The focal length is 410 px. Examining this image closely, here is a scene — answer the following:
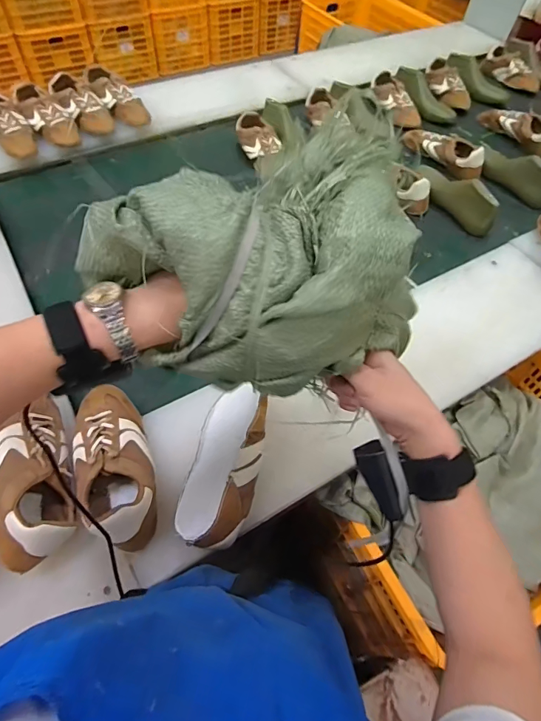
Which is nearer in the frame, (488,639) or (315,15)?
(488,639)

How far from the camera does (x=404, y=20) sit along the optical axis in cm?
206.1

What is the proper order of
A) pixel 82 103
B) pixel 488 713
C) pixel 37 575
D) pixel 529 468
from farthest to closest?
pixel 82 103
pixel 529 468
pixel 37 575
pixel 488 713

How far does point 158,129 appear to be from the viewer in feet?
4.01

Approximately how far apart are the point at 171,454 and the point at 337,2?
253.3 centimetres

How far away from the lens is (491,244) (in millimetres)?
1067

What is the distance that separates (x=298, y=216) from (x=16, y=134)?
3.642 ft

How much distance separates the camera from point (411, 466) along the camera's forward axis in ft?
1.18

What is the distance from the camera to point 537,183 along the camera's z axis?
1112 mm

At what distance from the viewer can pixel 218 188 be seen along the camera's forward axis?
1.021 feet

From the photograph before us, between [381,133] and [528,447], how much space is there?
3.398ft

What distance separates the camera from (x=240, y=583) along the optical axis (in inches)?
17.62

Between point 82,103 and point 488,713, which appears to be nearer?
point 488,713

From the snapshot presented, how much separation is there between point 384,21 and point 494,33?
660 millimetres

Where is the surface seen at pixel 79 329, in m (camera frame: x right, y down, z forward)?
(-0.142, -0.023, 0.309)

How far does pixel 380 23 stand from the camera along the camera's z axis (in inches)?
82.63

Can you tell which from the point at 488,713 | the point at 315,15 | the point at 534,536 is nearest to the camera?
the point at 488,713

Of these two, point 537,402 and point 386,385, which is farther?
point 537,402

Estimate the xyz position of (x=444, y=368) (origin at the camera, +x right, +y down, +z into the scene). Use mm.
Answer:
(327, 15, 779)

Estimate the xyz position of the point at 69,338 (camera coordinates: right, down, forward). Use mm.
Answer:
(-147, -16, 304)

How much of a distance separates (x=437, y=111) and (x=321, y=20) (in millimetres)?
1133

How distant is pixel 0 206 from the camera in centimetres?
104.6

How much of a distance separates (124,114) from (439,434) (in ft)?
4.13
